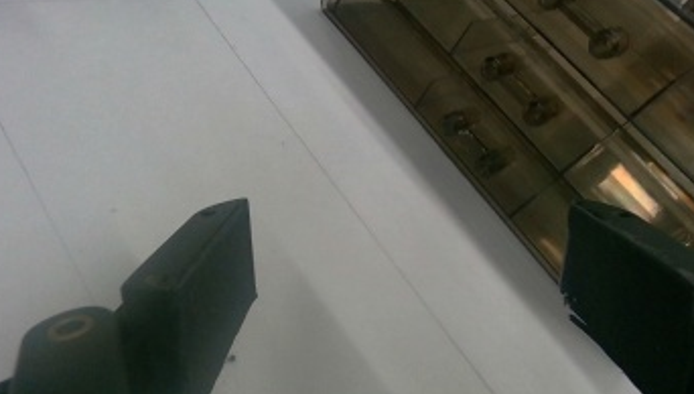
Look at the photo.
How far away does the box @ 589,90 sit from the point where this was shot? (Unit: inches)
~6.2 inches

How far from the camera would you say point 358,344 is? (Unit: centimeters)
~14.5 centimeters

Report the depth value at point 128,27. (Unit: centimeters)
~18.5 centimeters

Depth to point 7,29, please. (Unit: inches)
~6.4 inches

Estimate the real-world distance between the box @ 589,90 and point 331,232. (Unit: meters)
~0.108 meters

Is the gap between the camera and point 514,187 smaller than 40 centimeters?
yes

